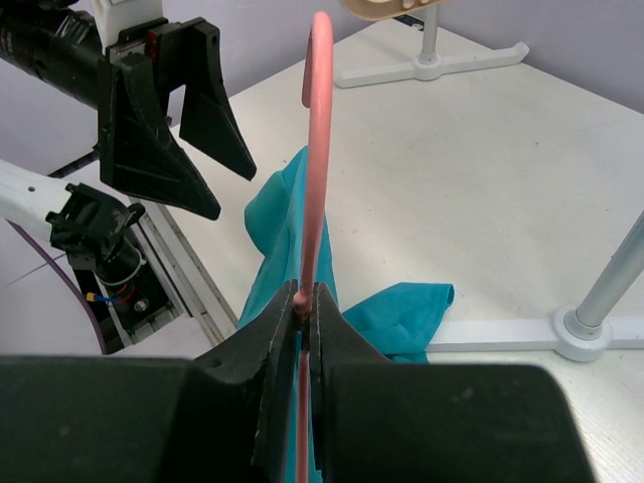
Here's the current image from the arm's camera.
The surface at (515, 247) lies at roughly fifty-two centimetres from the camera.
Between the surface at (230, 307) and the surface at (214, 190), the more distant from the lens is the surface at (214, 190).
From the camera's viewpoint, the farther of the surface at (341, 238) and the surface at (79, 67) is the surface at (341, 238).
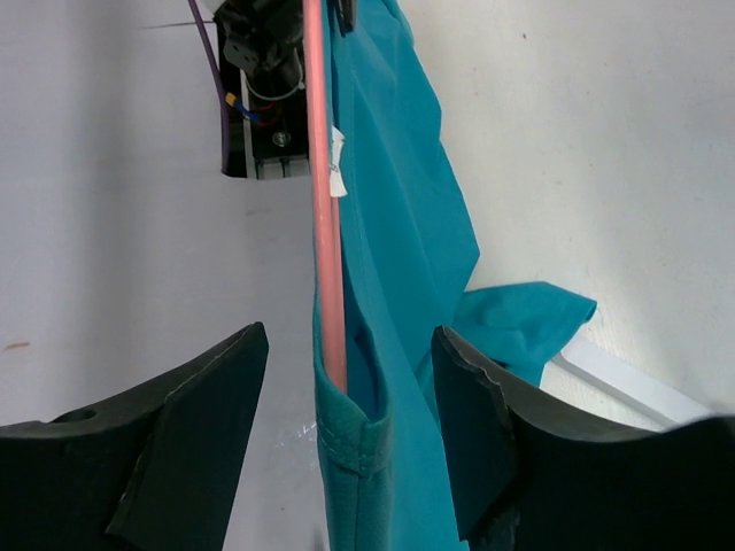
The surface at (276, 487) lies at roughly forty-two centimetres from the camera.
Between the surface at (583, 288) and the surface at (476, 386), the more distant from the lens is the surface at (583, 288).
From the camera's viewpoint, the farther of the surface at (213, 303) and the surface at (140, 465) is the surface at (213, 303).
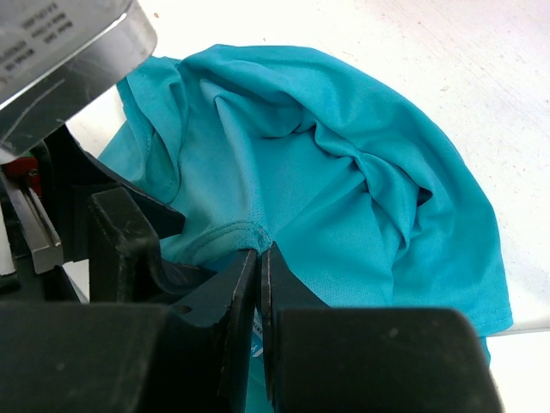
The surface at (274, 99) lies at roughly twenty-four centimetres from the camera.
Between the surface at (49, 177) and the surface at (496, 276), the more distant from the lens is the surface at (496, 276).
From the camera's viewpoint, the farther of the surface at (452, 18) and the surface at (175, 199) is the surface at (452, 18).
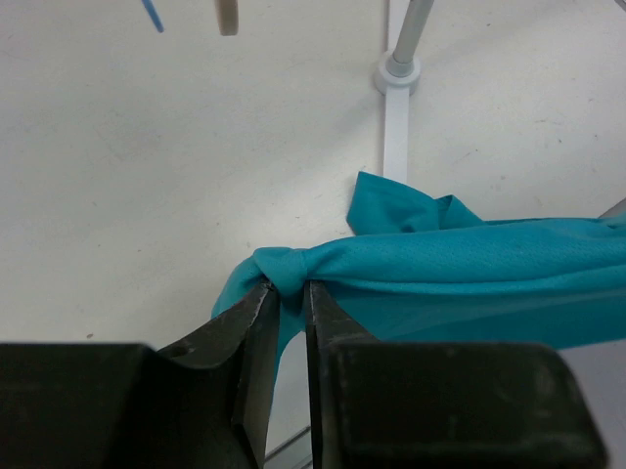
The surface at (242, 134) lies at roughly forty-nine centimetres from the camera.
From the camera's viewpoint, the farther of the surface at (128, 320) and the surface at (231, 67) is the surface at (231, 67).
